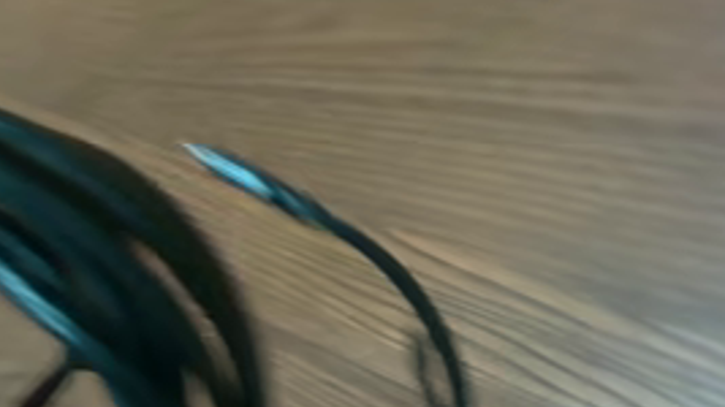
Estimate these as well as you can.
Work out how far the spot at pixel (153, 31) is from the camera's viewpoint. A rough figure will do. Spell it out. Sixty-three centimetres
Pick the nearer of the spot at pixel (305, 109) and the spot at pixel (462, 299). The spot at pixel (462, 299)
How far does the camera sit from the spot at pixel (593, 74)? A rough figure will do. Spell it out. Forty-eight centimetres
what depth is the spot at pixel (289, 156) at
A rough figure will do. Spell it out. Fifty-two centimetres
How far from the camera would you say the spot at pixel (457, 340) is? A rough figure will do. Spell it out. Forty-two centimetres
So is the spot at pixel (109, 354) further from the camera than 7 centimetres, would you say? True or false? True
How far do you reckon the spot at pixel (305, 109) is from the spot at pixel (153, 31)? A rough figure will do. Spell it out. Sixteen centimetres
